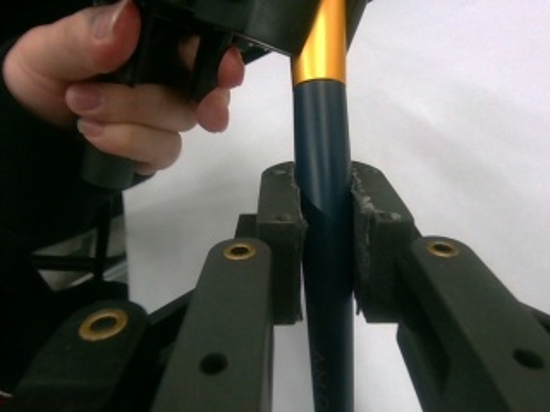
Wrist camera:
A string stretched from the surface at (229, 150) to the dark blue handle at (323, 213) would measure 274 mm.
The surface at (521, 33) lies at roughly 319 mm from the camera.
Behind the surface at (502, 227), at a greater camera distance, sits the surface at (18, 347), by 103 mm.
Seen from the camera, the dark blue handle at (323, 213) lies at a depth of 92 mm.
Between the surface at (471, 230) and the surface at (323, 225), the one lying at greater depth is the surface at (471, 230).
